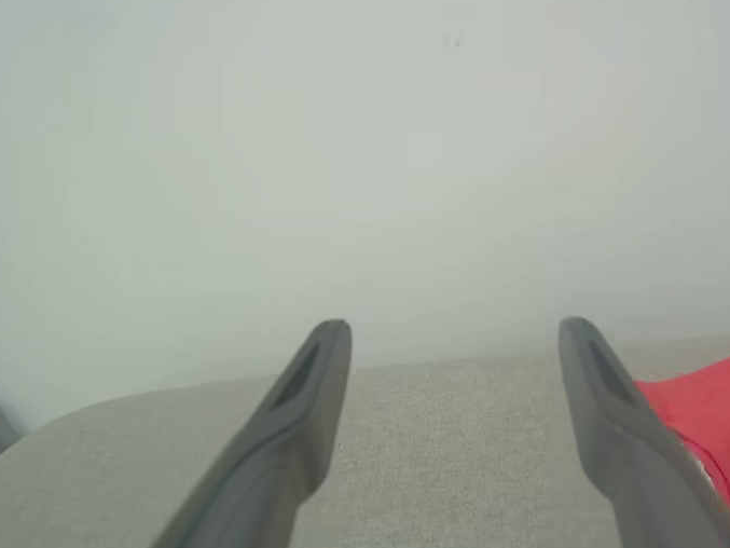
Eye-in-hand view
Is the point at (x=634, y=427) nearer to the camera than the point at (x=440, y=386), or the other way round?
The point at (x=634, y=427).

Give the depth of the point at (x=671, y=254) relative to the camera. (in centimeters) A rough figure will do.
Approx. 56 cm.

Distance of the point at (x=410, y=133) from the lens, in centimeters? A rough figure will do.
Approx. 57 cm.

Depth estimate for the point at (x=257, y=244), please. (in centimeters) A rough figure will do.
Approx. 64 cm.

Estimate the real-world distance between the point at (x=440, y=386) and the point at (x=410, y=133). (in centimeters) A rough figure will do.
Approx. 28 cm.

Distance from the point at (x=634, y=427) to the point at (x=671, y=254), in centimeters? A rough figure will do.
Approx. 58 cm.

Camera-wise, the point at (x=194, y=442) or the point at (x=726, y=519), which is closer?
The point at (x=726, y=519).

